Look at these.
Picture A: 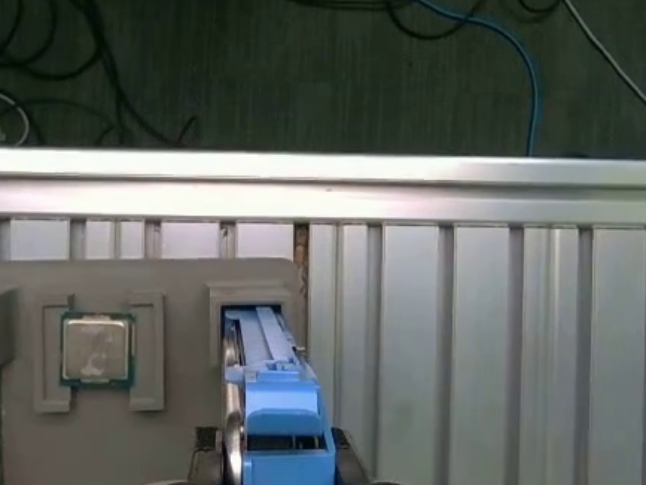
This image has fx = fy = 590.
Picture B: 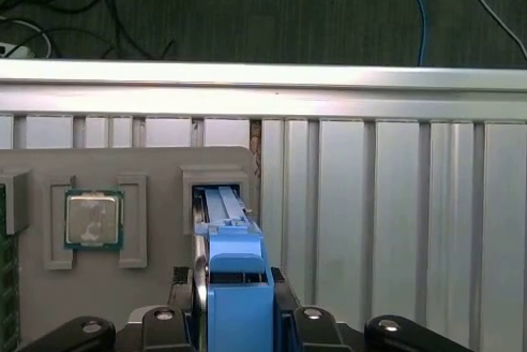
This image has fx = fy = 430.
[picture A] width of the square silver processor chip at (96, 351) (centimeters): 4
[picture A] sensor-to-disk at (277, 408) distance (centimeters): 14
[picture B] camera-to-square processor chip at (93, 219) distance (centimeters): 27
